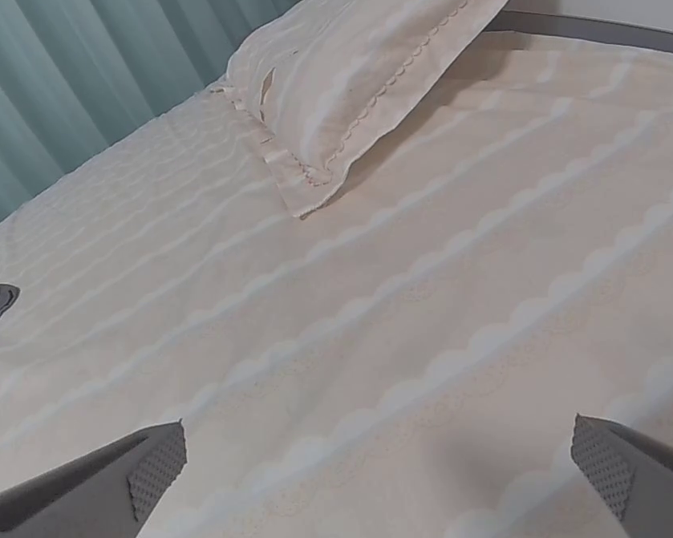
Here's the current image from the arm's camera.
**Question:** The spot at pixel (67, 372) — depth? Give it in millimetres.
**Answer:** About 356 mm.

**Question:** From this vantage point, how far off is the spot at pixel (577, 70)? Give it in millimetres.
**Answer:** About 356 mm.

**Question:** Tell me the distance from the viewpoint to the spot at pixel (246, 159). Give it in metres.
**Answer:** About 0.513 m.

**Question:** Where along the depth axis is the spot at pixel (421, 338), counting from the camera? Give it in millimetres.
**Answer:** About 236 mm.

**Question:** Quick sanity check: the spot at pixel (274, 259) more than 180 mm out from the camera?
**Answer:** Yes.

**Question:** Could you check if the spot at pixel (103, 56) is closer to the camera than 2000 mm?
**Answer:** Yes.

